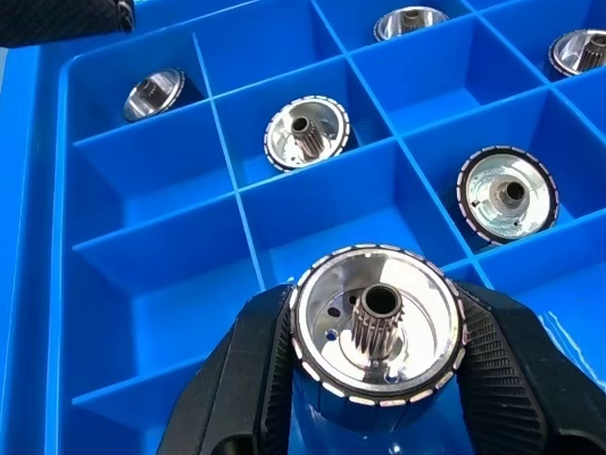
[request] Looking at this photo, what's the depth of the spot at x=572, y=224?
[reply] I'd say 11.4 centimetres.
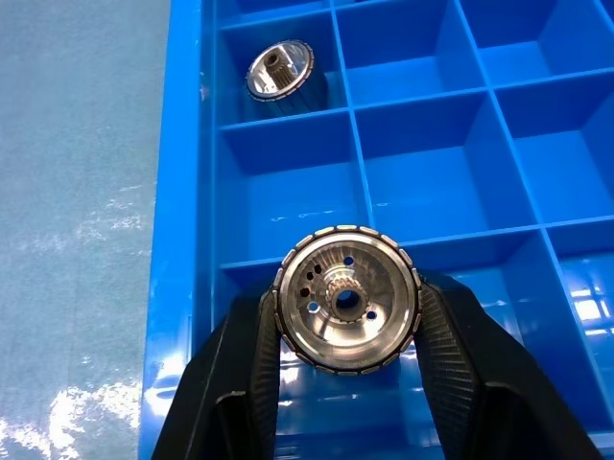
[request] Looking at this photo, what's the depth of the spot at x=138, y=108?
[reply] I'd say 21.2 centimetres.
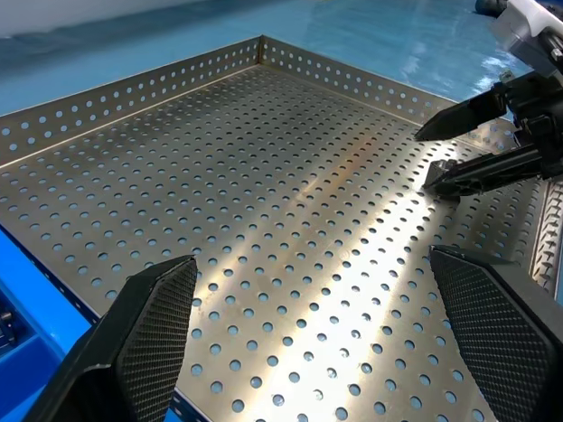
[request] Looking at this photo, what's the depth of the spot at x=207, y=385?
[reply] I'd say 18.2 centimetres.
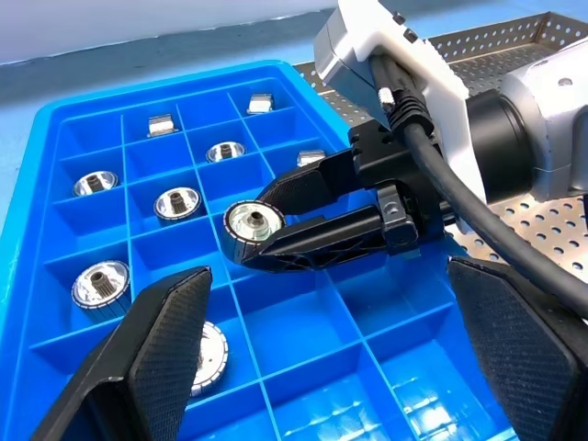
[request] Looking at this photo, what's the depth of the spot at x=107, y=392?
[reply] I'd say 5.9 centimetres.
